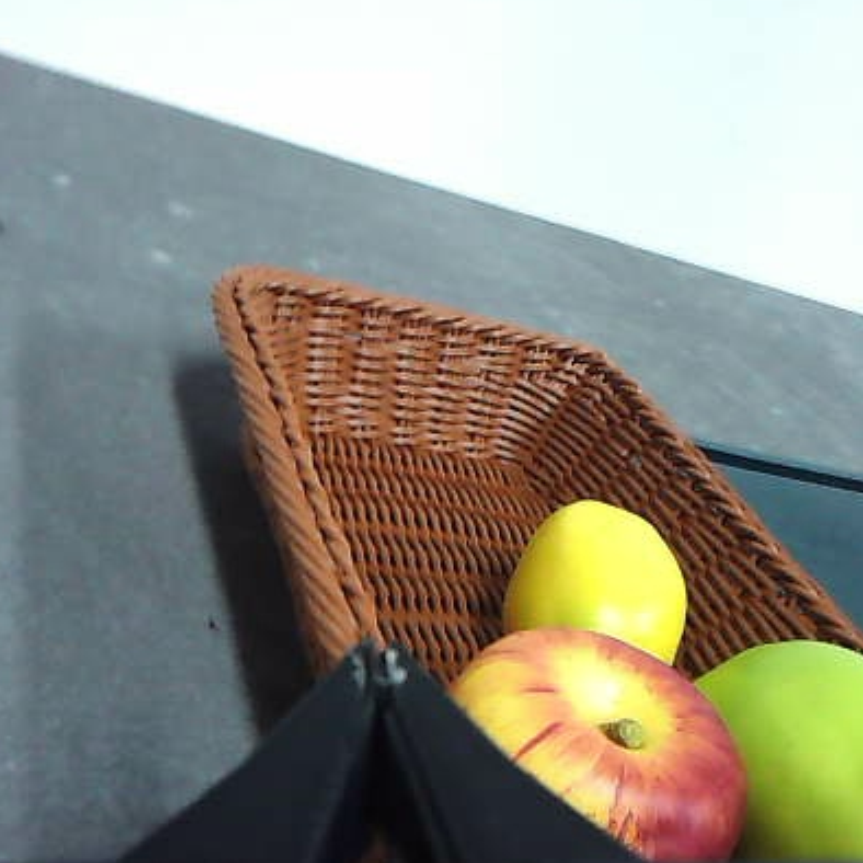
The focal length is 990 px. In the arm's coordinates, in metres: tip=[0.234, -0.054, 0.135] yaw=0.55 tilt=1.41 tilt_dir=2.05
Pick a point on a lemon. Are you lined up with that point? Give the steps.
Lemon: pixel (596, 579)
Where the gripper would land if it went straight down: below the picture
Offset right in the picture ≈ 0.093 m
Offset up in the picture ≈ 0.148 m
Picture right, in the arm's axes = (cos(yaw), sin(yaw)) = (cos(0.55), sin(0.55)) = (0.853, 0.523)
Picture up, in the arm's axes = (-sin(yaw), cos(yaw)) = (-0.523, 0.853)
Move = offset right · picture right + offset up · picture up = 0.093 · (0.853, 0.523) + 0.148 · (-0.523, 0.853) = (0.002, 0.175) m
Goal = tip + move = (0.234, -0.054) + (0.002, 0.175) = (0.236, 0.121) m
Length of the move = √(0.002² + 0.175²) = 0.175 m
Lined up (within 0.02 m)? 0.175 ≥ 0.02, so no
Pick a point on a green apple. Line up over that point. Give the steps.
Green apple: pixel (844, 761)
Where the gripper would land if it went straight down: below the picture
Offset right in the picture ≈ 0.134 m
Offset up in the picture ≈ 0.077 m
Picture right, in the arm's axes = (cos(yaw), sin(yaw)) = (cos(0.55), sin(0.55)) = (0.853, 0.523)
Picture up, in the arm's axes = (-sin(yaw), cos(yaw)) = (-0.523, 0.853)
Move = offset right · picture right + offset up · picture up = 0.134 · (0.853, 0.523) + 0.077 · (-0.523, 0.853) = (0.074, 0.136) m
Goal = tip + move = (0.234, -0.054) + (0.074, 0.136) = (0.308, 0.082) m
Length of the move = √(0.074² + 0.136²) = 0.155 m
Lined up before the move (within 0.02 m)? 0.155 ≥ 0.02, so no
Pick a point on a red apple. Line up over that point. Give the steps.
Red apple: pixel (607, 743)
Where the gripper would land if it went straight down: below the picture
Offset right in the picture ≈ 0.071 m
Offset up in the picture ≈ 0.064 m
Picture right, in the arm's axes = (cos(yaw), sin(yaw)) = (cos(0.55), sin(0.55)) = (0.853, 0.523)
Picture up, in the arm's axes = (-sin(yaw), cos(yaw)) = (-0.523, 0.853)
Move = offset right · picture right + offset up · picture up = 0.071 · (0.853, 0.523) + 0.064 · (-0.523, 0.853) = (0.027, 0.092) m
Goal = tip + move = (0.234, -0.054) + (0.027, 0.092) = (0.261, 0.038) m
Length of the move = √(0.027² + 0.092²) = 0.096 m
Lined up before the move (within 0.02 m)? 0.096 ≥ 0.02, so no
